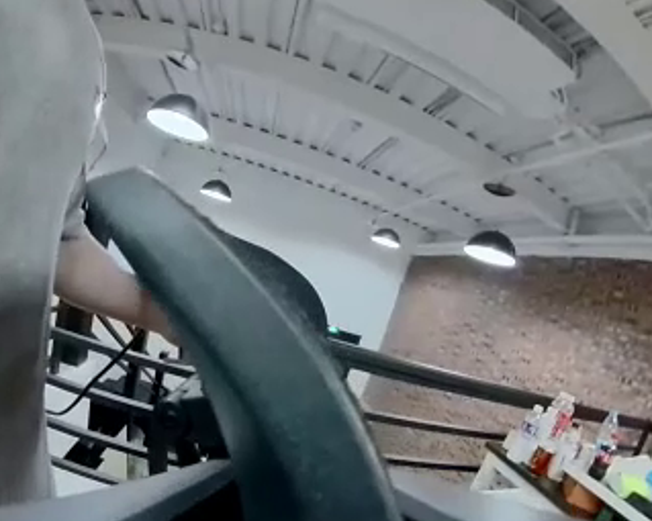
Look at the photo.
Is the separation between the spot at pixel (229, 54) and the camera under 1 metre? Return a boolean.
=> false
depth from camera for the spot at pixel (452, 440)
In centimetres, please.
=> 385.1 centimetres
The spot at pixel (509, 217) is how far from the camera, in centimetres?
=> 449.1 centimetres
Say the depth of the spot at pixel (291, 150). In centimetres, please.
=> 450.4 centimetres
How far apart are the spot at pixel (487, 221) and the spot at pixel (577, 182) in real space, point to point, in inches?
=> 88.9 inches
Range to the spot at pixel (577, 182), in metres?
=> 2.808 metres
